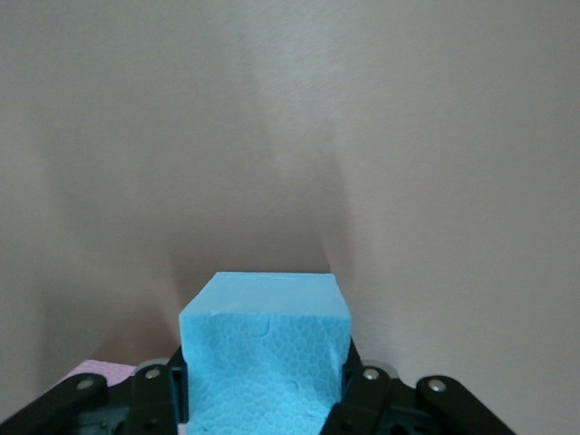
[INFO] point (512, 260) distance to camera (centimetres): 18.0
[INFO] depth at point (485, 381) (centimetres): 18.7
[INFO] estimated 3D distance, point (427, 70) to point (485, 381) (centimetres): 16.5
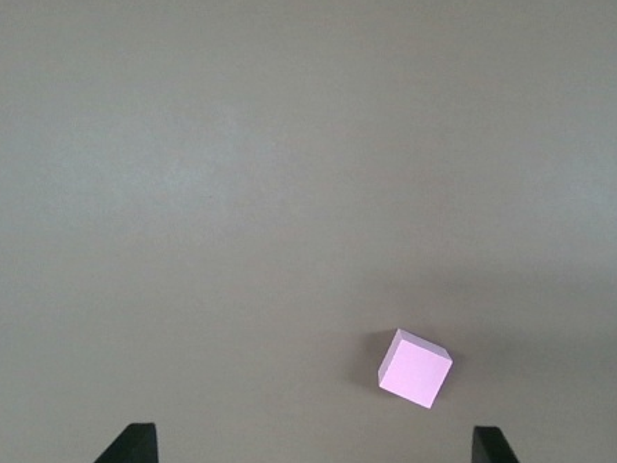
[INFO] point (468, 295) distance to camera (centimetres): 63.6
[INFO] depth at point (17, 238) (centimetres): 66.7
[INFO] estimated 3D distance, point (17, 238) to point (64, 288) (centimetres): 8.1
